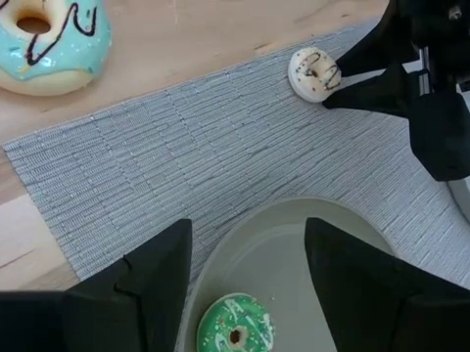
Query: From the camera's view, the tiny green donut @ (236, 328) is not on which side of the white-iced sprinkled donut @ (314, 74): left or right?
a) right
b) left
Result: a) right
Query: To move the view from the white-iced sprinkled donut @ (314, 74) over to the tiny green donut @ (236, 328), should the camera pan right or left?
a) right
b) left
Result: b) left
Query: Assuming identical actual sizes, which would cover more pixels: the tiny green donut @ (236, 328) or the white-iced sprinkled donut @ (314, 74)?
a) the tiny green donut
b) the white-iced sprinkled donut
Result: a) the tiny green donut
Query: Pulled directly away from the camera, would the white-iced sprinkled donut @ (314, 74) lead the way ahead of the tiny green donut @ (236, 328)?
a) no
b) yes
Result: b) yes
